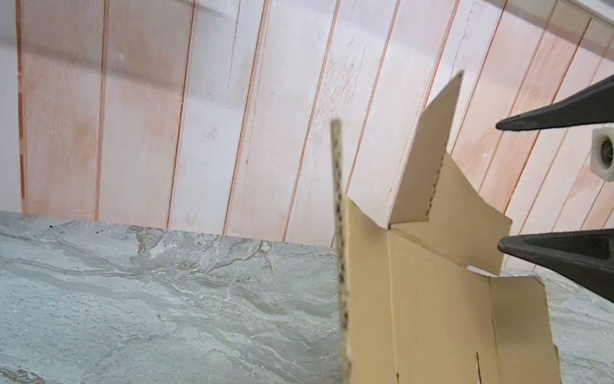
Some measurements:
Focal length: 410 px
Could you estimate how far point x=329, y=7 is from the camera? Give it in mm. Roughly is fine.
460 millimeters
Could you estimate how far point x=246, y=227 is from the camera? Give it in mm. Roughly is fine.
518 millimeters
Could you estimate how far point x=51, y=208 is from the camera? Give it in mm. Roughly is fine.
458 millimeters
Could you estimate how far point x=54, y=168 is from the camera? Give it in mm. Roughly is fine.
446 millimeters
Could you estimate how far point x=370, y=54 is from the camera? Give it in mm. Roughly is fine.
487 millimeters
Could you estimate how far point x=546, y=13 is from the camera? Give it in mm. Roughly is fine.
522 millimeters
